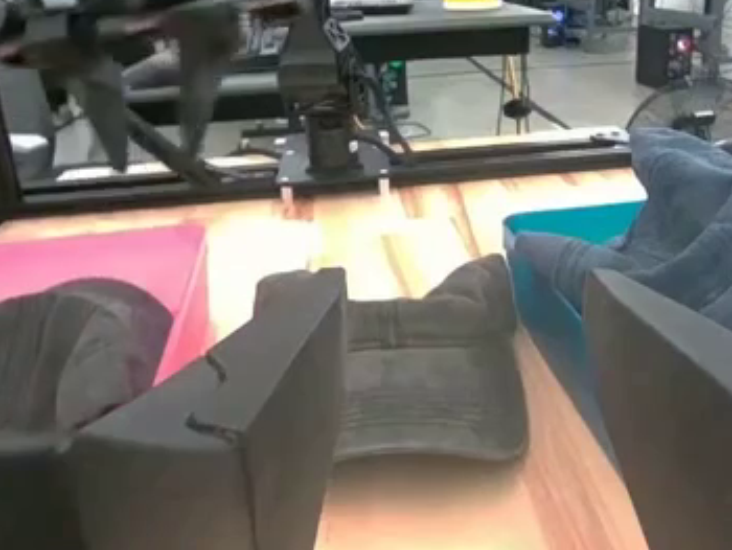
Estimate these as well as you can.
If someone blew on the blue bin at pixel (x=592, y=222) from the side facing the middle of the photo, which way would it drift in the image, right or left?
Options: left | right
=> right
Would the right arm have the shorter reach to the blue bin at pixel (x=592, y=222), if arms stood at the photo's left and right edges?
Options: no | yes
=> yes
